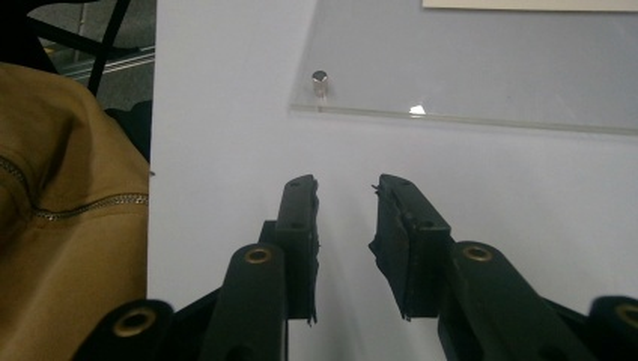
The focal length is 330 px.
Which has the lower depth value, the surface at column 423, row 268 or the surface at column 593, row 84?
Options: the surface at column 593, row 84 | the surface at column 423, row 268
Answer: the surface at column 423, row 268
The surface at column 525, row 175: less than 20 centimeters from camera?
Options: No | Yes
Answer: Yes
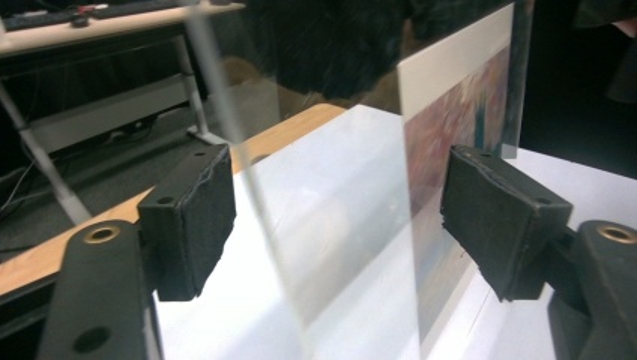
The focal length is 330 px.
Which has the lower depth value, the surface at column 87, row 252 or the surface at column 147, row 173?
Options: the surface at column 87, row 252 | the surface at column 147, row 173
Answer: the surface at column 87, row 252
The surface at column 534, row 288: less than 4.1 centimeters from camera?
Options: Yes | No
Answer: No
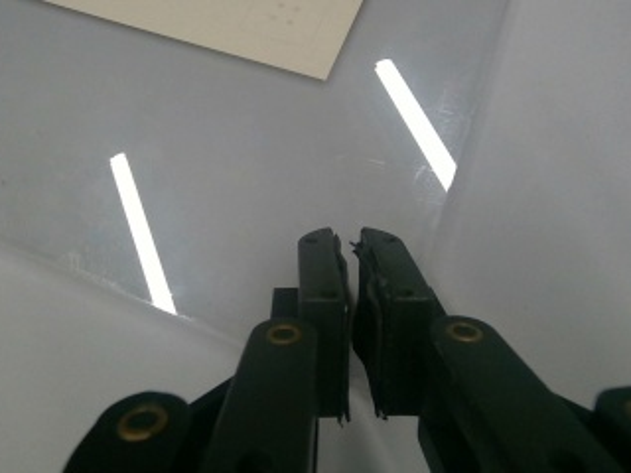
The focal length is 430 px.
Which has the lower depth value, the surface at column 559, row 95 or the surface at column 344, row 326?
Options: the surface at column 344, row 326 | the surface at column 559, row 95
Answer: the surface at column 344, row 326
The surface at column 551, row 87: less than 20 centimeters from camera?
Options: Yes | No
Answer: Yes
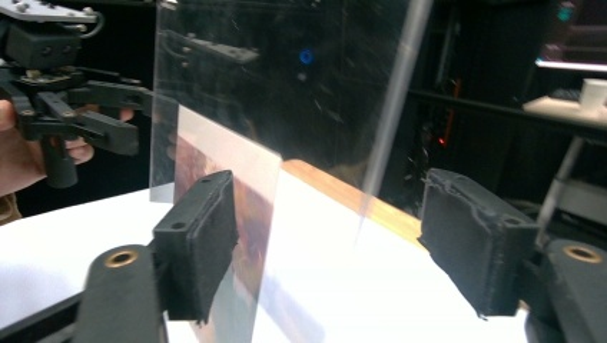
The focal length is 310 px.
Which has the lower depth value, the surface at column 564, row 140 or the surface at column 508, row 285?
Options: the surface at column 564, row 140 | the surface at column 508, row 285
Answer: the surface at column 508, row 285
The surface at column 138, row 90: less than 10 centimeters from camera?
Options: Yes | No
Answer: No
